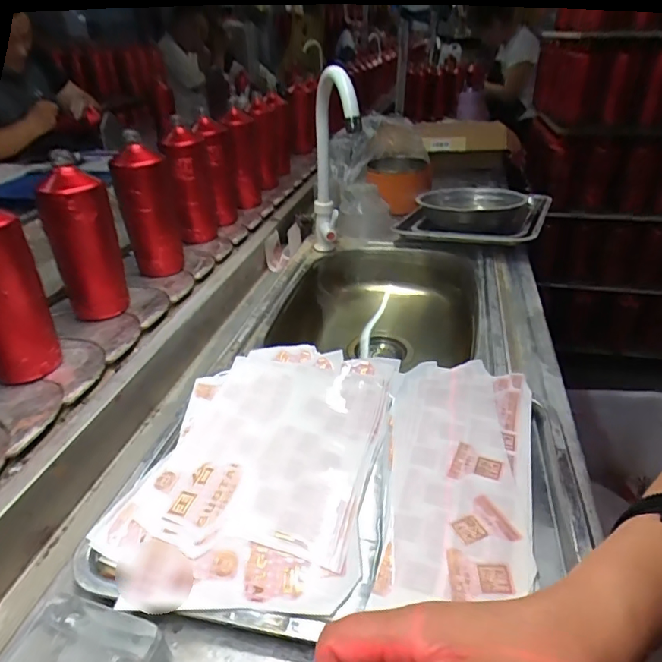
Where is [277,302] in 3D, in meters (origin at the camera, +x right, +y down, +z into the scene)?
(-0.086, -0.046, 0.788)

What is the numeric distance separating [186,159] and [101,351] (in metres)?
0.398

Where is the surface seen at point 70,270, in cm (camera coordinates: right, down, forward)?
(-34.7, -8.1, 65.7)

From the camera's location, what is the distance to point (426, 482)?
1.457 feet

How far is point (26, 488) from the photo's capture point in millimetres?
419

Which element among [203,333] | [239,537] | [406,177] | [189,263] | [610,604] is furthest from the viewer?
[406,177]

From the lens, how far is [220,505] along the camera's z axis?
16.97 inches

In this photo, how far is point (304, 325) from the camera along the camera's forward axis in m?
0.981

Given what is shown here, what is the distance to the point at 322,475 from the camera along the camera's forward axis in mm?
456

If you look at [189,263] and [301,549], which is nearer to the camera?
[301,549]

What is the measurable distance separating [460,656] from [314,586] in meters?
0.181

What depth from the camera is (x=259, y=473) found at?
460 mm

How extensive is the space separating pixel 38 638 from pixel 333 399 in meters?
0.323

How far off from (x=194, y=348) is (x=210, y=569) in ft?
1.273

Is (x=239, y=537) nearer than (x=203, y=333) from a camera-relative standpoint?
Yes

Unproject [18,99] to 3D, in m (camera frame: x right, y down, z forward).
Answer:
(-1.008, -0.746, 1.587)

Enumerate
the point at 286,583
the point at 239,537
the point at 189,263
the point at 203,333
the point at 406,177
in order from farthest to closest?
the point at 406,177, the point at 189,263, the point at 203,333, the point at 239,537, the point at 286,583

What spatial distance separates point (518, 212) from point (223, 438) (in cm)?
75.0

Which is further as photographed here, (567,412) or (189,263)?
(189,263)

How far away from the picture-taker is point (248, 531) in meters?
0.408

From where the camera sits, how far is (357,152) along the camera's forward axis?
1124 millimetres

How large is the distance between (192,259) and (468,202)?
0.634m

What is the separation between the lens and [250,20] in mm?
2157
